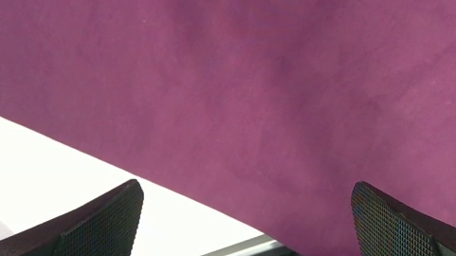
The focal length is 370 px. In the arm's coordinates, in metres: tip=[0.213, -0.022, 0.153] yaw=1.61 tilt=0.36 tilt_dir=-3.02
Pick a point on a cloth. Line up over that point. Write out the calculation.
Cloth: at (258, 58)
Where the gripper would land: (254, 69)
Error right in the picture ≈ 0.002 m
Error up in the picture ≈ 0.009 m
Picture right, in the arm's axes = (cos(yaw), sin(yaw)) = (cos(1.61), sin(1.61)) = (-0.039, 0.999)
Picture up, in the arm's axes = (-sin(yaw), cos(yaw)) = (-0.999, -0.039)
Move = error right * picture right + error up * picture up = 0.002 * (-0.039, 0.999) + 0.009 * (-0.999, -0.039) = (-0.009, 0.002) m
Goal = tip + move = (0.213, -0.022) + (-0.009, 0.002) = (0.204, -0.020) m
Distance to move = sqrt((-0.009)^2 + 0.002^2) = 0.009 m
Already lined up (within 0.02 m)? 0.009 < 0.02, so yes
